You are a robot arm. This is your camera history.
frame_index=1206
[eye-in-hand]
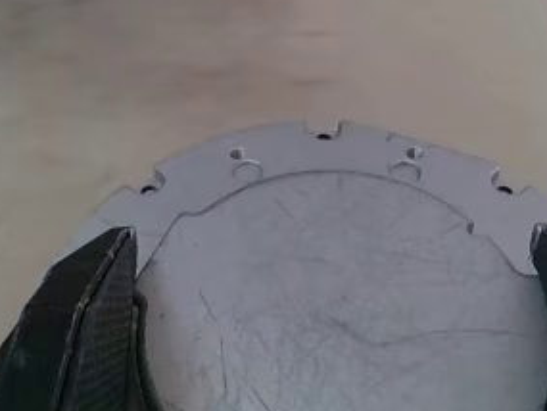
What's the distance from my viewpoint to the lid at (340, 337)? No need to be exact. 10 cm.
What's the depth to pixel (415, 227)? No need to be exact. 11 cm.
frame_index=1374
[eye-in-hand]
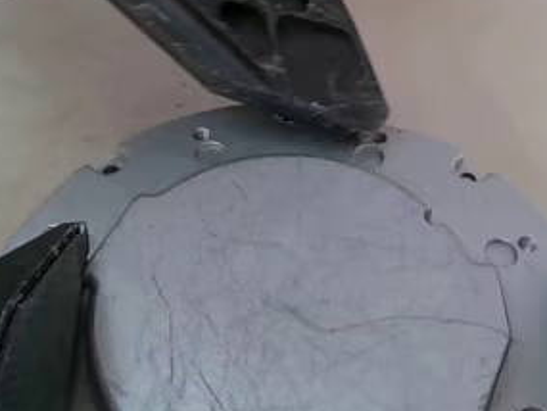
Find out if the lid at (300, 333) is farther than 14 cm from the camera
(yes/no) No.
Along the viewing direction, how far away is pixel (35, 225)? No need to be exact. 11 cm.
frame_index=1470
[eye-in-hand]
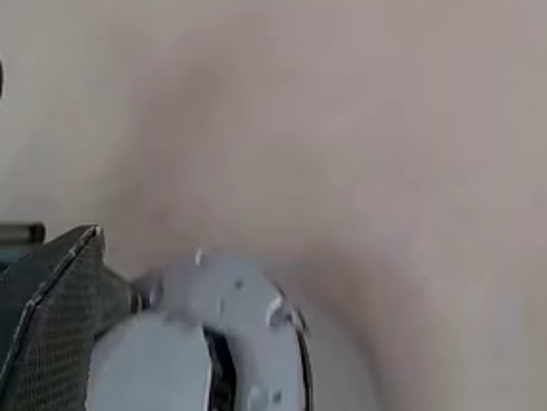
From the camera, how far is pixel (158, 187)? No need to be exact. 27 cm.
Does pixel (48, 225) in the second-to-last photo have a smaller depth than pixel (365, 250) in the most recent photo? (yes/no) Yes.
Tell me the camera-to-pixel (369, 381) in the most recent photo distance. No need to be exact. 17 cm.
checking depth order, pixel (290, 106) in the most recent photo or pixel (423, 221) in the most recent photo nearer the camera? Pixel (423, 221) in the most recent photo.
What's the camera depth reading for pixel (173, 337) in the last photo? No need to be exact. 17 cm.
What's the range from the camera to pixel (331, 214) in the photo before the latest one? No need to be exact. 11 cm.
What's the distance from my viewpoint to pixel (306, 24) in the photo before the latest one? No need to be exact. 12 cm.
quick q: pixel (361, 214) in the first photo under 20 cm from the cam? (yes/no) Yes.
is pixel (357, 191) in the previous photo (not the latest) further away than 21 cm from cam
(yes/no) No.
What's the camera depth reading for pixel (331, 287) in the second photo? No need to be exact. 10 cm.
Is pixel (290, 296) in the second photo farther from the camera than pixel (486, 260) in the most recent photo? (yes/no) No.
